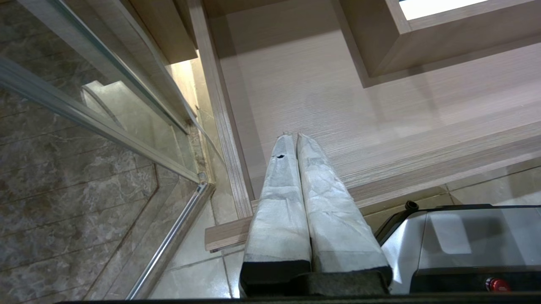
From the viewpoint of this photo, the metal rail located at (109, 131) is 11.2 inches away.
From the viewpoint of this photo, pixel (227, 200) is 25.9 inches away.
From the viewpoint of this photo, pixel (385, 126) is 17.3 inches away.
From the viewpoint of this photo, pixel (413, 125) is 17.4 inches away.
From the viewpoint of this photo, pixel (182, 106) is 23.4 inches away.
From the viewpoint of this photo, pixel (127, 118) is 13.7 inches away.
